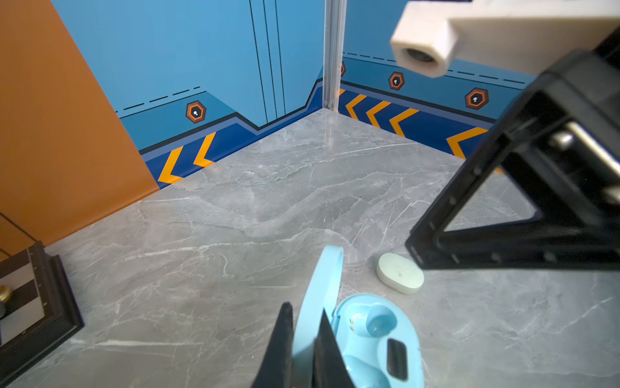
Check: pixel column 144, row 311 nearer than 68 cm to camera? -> yes
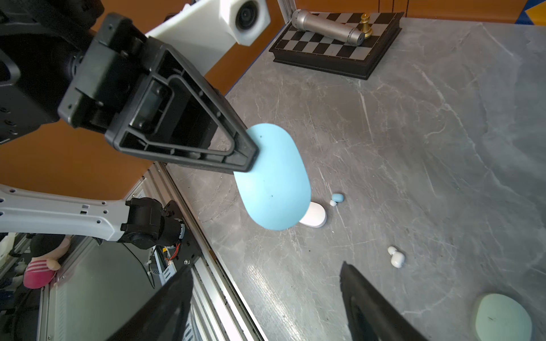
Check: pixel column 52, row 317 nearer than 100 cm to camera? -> yes
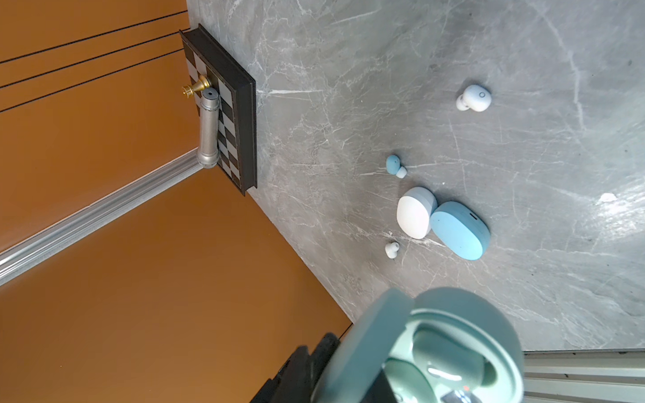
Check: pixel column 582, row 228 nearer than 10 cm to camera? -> no
